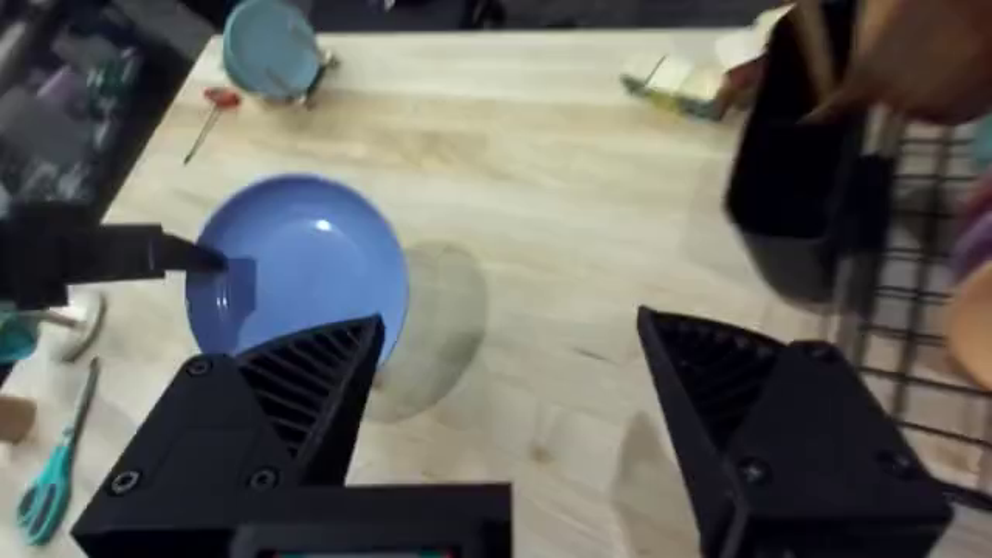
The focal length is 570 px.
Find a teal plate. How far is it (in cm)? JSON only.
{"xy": [273, 45], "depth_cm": 70.0}
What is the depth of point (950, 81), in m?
0.20
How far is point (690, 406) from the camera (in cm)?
13.6
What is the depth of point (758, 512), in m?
0.10
